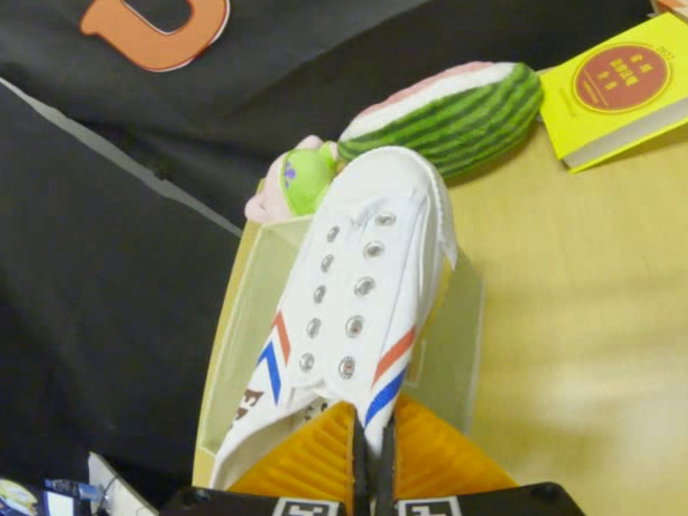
### what depth is the wooden table at <617, 289> at
I'd estimate 11 inches.

### What's the distance from my viewpoint to the watermelon-slice toy at <455, 117>?
About 15 inches.

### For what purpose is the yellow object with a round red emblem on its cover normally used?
Reading

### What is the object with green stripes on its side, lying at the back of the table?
It is a soft toy shaped like a slice of watermelon.

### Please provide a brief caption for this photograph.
Gripper holding a shoe above a box

### the depth at the white canvas shoe at <352, 299>?
It's roughly 6 inches from the lens.

### Estimate the camera's range to pixel <64, 330>.
That's 26 inches.

